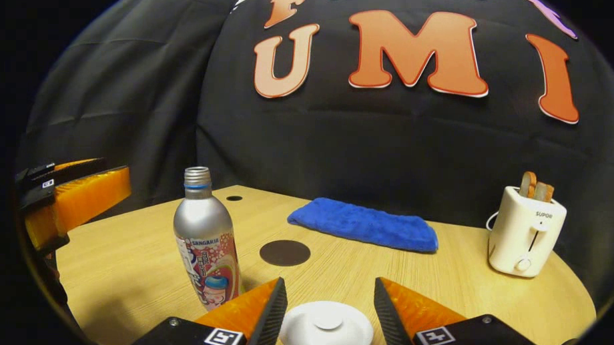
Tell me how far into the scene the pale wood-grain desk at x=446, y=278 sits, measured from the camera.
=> 9.7in
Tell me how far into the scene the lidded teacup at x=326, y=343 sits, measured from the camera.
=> 4.1in
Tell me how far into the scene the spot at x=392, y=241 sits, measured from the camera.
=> 14.9in
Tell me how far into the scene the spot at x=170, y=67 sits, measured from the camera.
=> 26.7in
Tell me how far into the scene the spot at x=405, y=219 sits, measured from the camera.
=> 18.0in
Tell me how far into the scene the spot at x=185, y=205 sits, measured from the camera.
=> 6.3in
